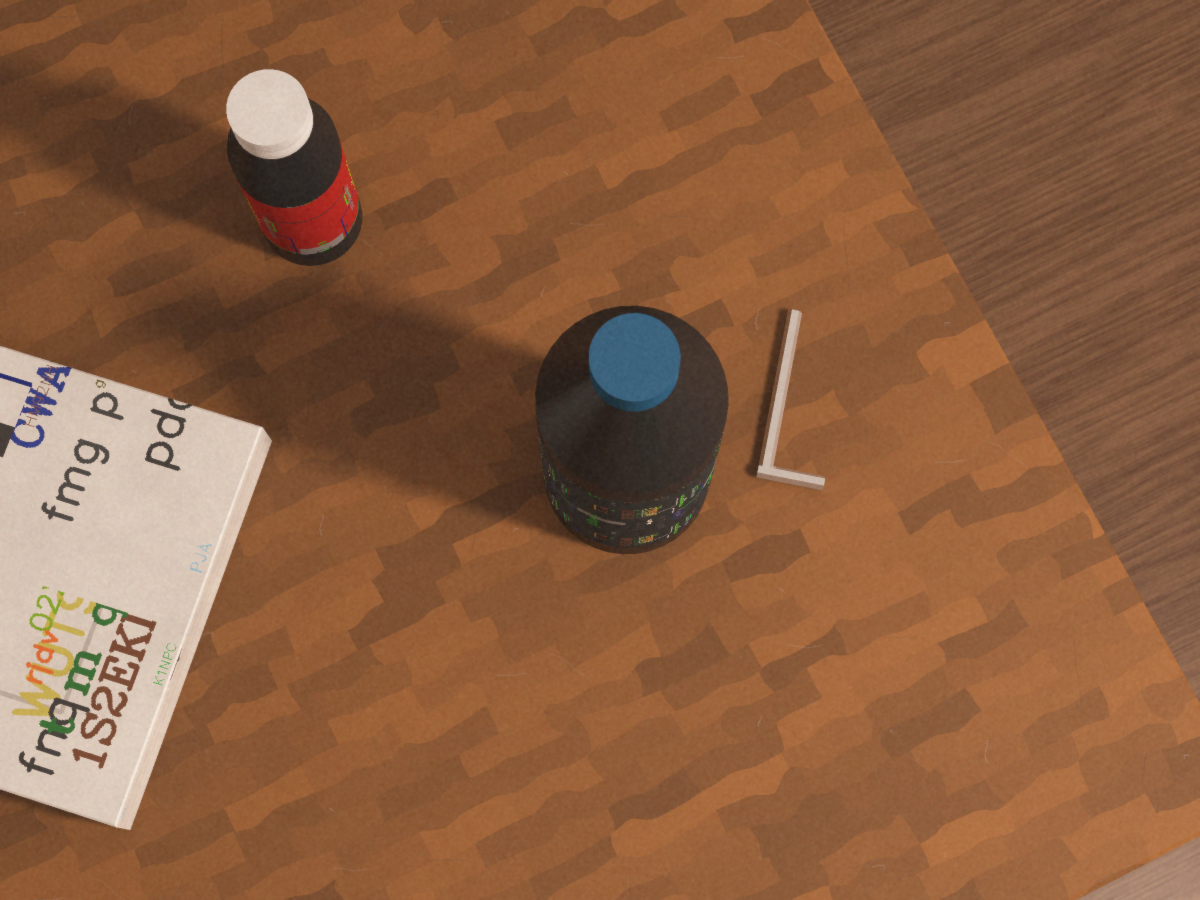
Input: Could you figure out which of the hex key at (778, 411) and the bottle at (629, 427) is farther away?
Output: The hex key
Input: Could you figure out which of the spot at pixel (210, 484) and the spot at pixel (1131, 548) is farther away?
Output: The spot at pixel (1131, 548)
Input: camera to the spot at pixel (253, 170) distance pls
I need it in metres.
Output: 0.742 meters
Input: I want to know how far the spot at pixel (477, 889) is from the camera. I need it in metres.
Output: 0.772 meters
